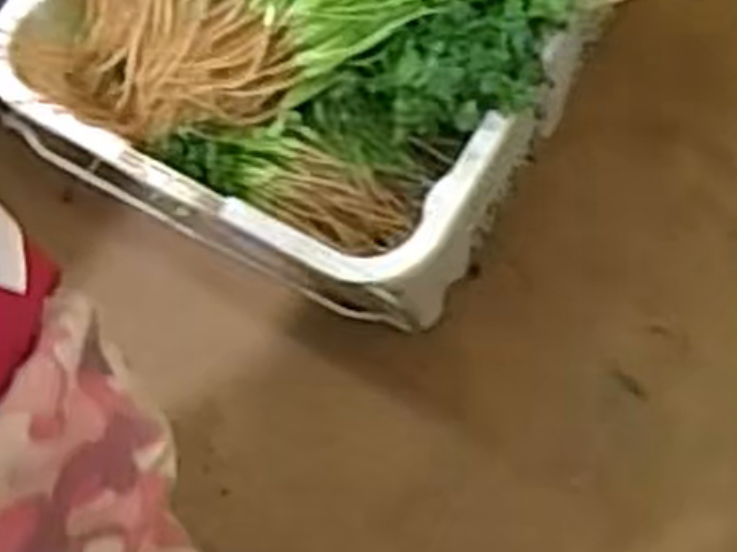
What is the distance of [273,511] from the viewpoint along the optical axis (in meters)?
1.426

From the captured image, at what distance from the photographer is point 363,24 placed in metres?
1.103

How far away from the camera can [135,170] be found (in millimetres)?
1133

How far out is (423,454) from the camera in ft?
4.600

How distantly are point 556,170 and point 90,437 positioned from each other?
114.9cm

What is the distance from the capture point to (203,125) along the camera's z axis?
1.170 m

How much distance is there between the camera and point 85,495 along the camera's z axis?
13.88 inches

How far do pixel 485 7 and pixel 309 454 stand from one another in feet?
1.924

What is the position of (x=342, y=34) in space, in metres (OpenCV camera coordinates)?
(-0.022, -0.216, 1.107)

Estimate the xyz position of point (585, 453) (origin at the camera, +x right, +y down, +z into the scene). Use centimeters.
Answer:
(23.9, 19.5, 135.5)

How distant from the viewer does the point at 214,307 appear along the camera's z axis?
1.473 m

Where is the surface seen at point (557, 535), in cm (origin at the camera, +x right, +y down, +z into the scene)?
(20.7, 28.1, 134.5)

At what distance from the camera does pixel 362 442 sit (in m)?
1.423

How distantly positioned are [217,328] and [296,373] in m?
0.107

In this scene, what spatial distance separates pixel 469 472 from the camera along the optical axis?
138.4cm

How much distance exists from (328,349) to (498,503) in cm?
26.4
